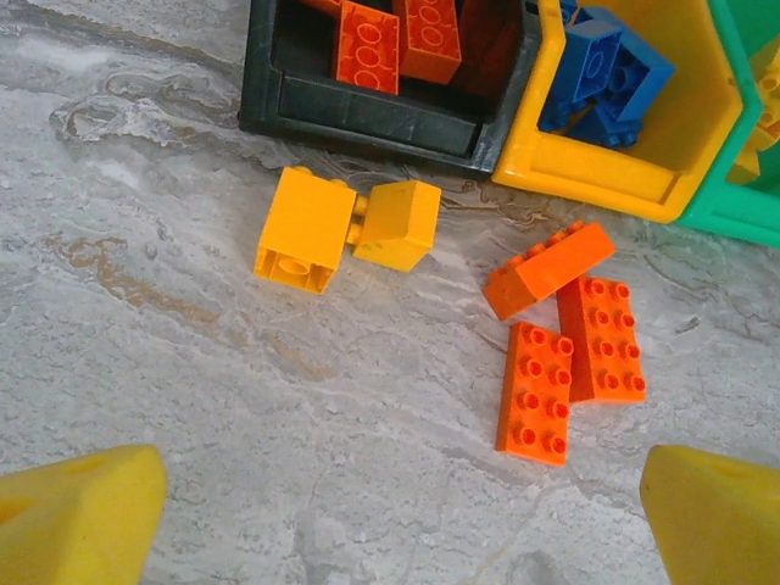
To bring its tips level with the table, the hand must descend 10.9cm.
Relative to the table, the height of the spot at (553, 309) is 0.0cm.
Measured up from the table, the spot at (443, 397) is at 0.0cm.
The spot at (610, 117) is 3.6cm above the table.
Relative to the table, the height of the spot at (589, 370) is 1.8cm.
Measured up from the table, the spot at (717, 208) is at 3.9cm.
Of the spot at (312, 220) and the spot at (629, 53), the spot at (312, 220) is lower.
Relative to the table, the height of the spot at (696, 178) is 5.0cm.
